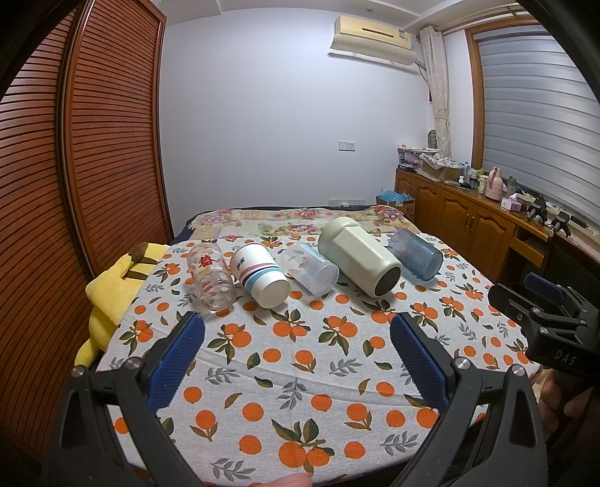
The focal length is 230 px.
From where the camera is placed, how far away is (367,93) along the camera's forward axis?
1872 mm

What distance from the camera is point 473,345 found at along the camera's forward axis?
0.233 metres

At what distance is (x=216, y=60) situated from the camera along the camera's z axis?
153.1 centimetres

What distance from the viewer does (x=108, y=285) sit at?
1.371ft

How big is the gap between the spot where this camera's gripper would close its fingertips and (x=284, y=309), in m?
0.195

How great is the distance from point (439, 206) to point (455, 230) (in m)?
0.274

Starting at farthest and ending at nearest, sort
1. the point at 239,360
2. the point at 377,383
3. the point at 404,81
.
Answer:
the point at 404,81, the point at 239,360, the point at 377,383

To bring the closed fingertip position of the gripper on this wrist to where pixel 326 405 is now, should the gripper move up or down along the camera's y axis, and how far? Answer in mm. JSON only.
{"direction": "down", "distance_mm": 120}

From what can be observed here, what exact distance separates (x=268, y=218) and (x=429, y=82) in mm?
2166

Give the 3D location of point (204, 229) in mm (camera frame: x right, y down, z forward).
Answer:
(-511, -104, 1183)

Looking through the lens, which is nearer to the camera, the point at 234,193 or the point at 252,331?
the point at 252,331

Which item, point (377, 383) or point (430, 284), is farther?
point (430, 284)

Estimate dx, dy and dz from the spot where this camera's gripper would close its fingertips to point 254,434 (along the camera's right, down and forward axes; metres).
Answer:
(-0.039, 0.135, 0.026)

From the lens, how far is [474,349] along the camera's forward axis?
227mm

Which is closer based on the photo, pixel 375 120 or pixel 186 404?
pixel 186 404

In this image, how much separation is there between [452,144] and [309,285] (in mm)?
2362

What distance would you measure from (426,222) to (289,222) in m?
1.287

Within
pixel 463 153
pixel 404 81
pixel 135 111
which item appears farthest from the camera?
pixel 404 81

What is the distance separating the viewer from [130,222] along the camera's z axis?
2.719 feet

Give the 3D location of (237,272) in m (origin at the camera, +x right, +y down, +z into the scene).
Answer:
(-0.088, 0.034, 0.330)

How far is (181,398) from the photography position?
17.9 cm

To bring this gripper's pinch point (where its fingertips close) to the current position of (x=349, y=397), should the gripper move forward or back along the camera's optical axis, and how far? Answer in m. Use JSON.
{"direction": "forward", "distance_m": 0.065}

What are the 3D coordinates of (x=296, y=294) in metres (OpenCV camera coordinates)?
(-0.003, 0.070, 0.350)

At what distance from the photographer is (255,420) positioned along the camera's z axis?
0.171 m

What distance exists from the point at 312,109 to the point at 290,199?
950mm

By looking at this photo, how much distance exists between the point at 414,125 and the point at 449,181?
946mm

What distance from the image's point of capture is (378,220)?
1401mm
